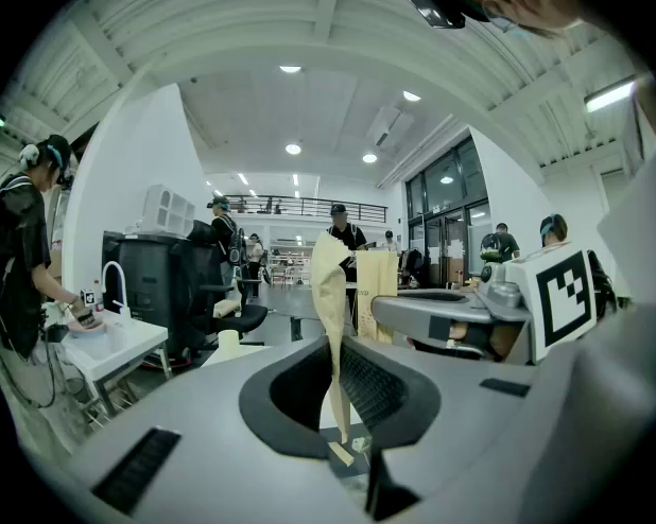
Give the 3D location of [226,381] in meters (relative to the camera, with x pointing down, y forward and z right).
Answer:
(0.054, 0.055, -0.045)

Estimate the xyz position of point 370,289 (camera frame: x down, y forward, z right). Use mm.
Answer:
(27, 155, 43)

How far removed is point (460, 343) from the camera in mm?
86

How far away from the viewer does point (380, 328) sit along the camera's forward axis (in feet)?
0.50

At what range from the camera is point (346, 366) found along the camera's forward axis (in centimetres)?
9.2

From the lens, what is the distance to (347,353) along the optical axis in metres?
0.09

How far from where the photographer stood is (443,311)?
0.10 metres

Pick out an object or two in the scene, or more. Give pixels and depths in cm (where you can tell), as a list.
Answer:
- railed gallery (309, 208)
- white sink bench (121, 343)
- curved tap (123, 308)
- tan kraft-paper packet (329, 290): 10.0 cm

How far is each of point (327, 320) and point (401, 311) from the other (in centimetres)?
6.5

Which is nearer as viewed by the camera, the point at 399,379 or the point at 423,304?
the point at 399,379

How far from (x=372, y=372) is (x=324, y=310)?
0.05 metres

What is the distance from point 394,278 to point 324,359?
0.324 ft

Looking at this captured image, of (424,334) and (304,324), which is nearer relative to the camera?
(424,334)

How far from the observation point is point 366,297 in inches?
6.14

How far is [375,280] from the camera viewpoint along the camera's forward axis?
6.04 inches

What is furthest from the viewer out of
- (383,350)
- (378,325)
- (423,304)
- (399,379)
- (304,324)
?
(304,324)

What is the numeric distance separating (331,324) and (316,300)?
0.058ft

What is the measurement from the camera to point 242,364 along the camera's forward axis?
6.8cm
